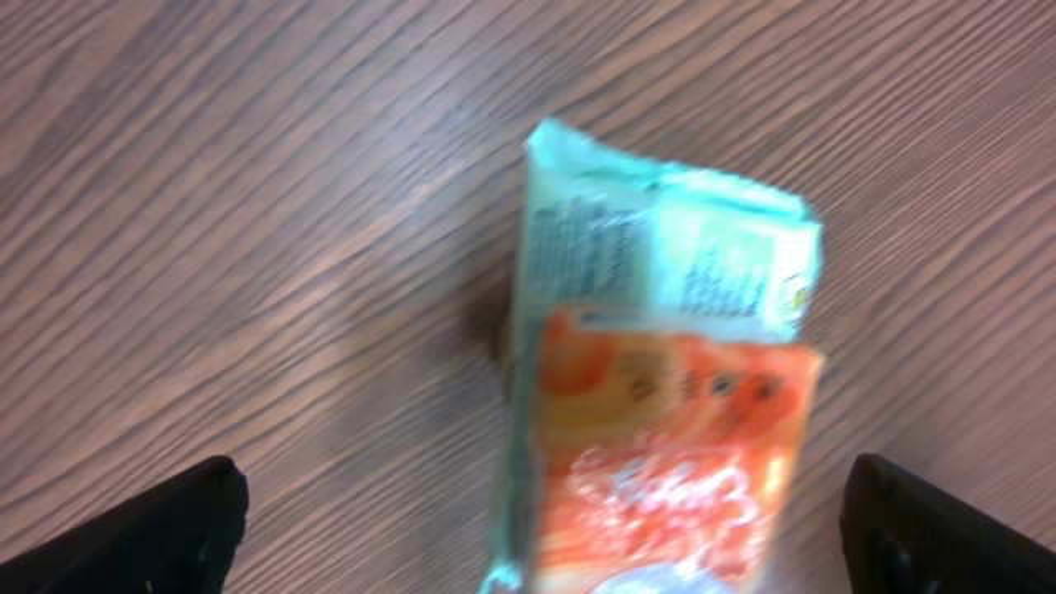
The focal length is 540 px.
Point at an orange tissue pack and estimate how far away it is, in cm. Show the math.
Pixel: (672, 410)
Opposite edges: (536, 448), (787, 486)
Apparent span = sqrt((787 - 536)**2 + (486 - 448)**2) = 254 px
True span ~ 5.4 cm
Distance from the camera = focal length * true span / apparent span = 540 * 5.4 / 254 = 11.5 cm
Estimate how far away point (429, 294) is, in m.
0.231
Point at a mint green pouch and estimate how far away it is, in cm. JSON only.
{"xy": [665, 240], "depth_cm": 12.2}
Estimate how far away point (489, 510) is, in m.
0.247
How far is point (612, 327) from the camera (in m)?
0.105
